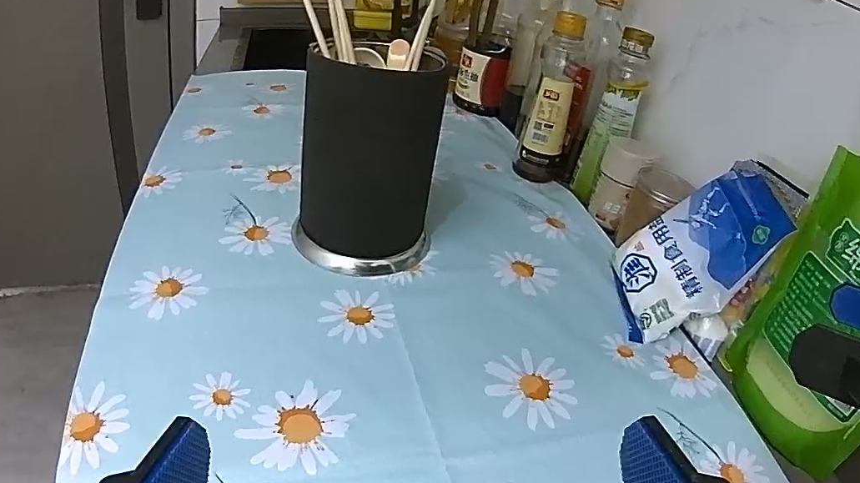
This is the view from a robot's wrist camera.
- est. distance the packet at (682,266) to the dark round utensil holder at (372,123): 27.9 cm
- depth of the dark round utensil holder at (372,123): 33.8 cm
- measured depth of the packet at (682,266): 39.9 cm
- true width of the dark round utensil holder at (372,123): 10.0 cm
